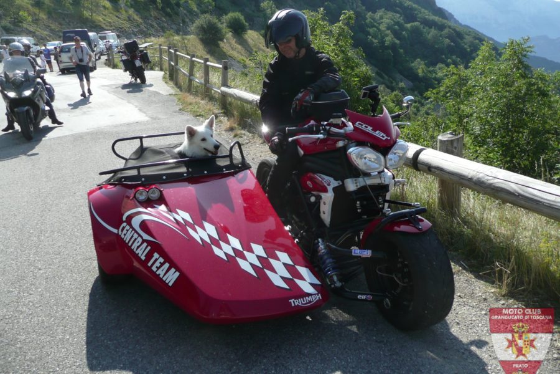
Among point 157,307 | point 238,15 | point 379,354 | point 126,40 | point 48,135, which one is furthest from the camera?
point 238,15

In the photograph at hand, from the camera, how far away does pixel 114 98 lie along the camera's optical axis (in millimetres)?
14781

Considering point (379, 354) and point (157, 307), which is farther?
point (157, 307)

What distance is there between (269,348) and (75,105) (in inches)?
507

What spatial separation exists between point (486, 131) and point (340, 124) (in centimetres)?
574

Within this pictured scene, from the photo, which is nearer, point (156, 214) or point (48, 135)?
point (156, 214)

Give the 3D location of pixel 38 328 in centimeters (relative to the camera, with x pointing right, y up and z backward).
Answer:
(-164, -96, -312)

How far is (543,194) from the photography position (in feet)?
10.5

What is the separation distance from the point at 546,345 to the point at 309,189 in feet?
6.00

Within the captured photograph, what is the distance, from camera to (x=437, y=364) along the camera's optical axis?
269 centimetres

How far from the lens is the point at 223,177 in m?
3.58

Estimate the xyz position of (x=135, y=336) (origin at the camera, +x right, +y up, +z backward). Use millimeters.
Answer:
(-944, -972, -3006)

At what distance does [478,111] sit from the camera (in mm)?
8148

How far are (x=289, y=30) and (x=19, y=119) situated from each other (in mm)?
7695

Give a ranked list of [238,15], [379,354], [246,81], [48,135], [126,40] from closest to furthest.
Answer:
[379,354] → [48,135] → [246,81] → [126,40] → [238,15]

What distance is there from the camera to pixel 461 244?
13.5ft

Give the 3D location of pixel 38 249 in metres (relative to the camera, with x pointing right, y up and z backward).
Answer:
(-2.30, -0.59, -4.39)

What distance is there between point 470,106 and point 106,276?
748 cm

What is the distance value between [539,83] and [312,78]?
5.74 m

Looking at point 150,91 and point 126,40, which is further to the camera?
point 126,40

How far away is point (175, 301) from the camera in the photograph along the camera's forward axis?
2.81 metres

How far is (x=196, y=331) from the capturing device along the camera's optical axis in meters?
3.02

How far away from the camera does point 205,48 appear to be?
5856 centimetres
